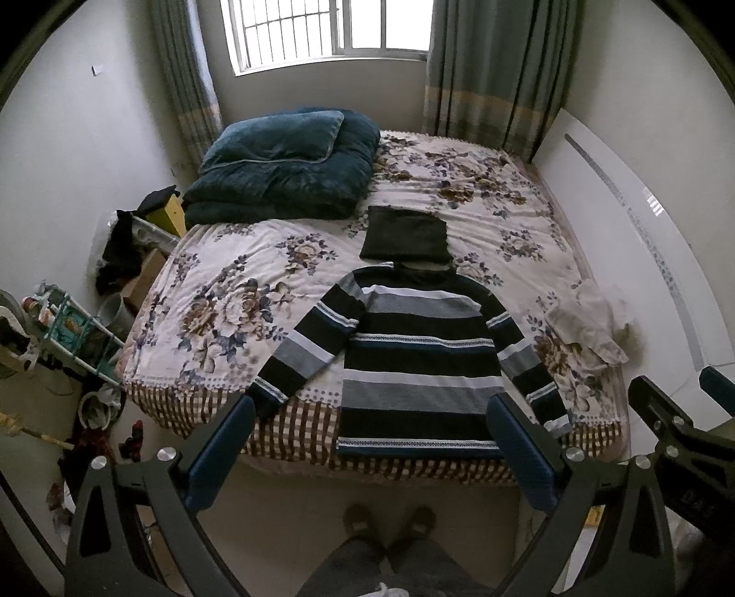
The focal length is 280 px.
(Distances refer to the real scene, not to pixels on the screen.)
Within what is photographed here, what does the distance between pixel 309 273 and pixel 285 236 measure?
222mm

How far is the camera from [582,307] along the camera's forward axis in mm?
737

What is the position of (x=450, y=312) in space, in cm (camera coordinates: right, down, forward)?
(25.8, 0.5, 81.0)

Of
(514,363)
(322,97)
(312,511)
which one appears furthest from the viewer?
(322,97)

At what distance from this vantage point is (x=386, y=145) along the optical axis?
4.363 ft

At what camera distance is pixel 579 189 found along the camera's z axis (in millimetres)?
969

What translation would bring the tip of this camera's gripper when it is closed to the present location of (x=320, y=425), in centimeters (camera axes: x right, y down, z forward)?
(-10.9, 24.9, 52.1)

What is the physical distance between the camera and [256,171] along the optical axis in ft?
3.417

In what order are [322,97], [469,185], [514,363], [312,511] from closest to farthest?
[514,363] < [312,511] < [469,185] < [322,97]

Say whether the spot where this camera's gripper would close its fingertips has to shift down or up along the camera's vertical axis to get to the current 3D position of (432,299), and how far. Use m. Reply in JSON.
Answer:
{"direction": "up", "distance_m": 0.070}

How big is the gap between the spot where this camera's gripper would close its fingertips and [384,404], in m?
0.583

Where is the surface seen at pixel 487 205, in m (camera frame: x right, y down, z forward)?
(0.539, -0.464, 1.072)

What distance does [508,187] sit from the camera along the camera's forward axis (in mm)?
1150

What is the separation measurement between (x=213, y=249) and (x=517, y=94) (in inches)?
74.69

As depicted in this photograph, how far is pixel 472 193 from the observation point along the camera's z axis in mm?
1112

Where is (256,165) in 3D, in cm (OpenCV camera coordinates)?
(-48.2, -65.3, 105.8)

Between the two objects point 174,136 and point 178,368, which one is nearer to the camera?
point 178,368

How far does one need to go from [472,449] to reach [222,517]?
1066 millimetres

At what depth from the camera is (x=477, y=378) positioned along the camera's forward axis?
0.700m

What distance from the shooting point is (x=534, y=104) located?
1121 millimetres

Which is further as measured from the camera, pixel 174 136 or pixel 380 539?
pixel 174 136

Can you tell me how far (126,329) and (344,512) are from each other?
1608 millimetres

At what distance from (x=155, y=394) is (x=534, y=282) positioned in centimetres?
135.8

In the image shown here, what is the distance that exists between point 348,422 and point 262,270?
1.944 feet

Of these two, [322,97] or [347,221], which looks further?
[322,97]

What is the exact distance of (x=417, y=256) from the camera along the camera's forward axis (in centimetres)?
91.5

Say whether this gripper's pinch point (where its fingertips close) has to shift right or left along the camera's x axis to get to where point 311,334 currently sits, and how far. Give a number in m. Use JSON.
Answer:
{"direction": "left", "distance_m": 0.148}
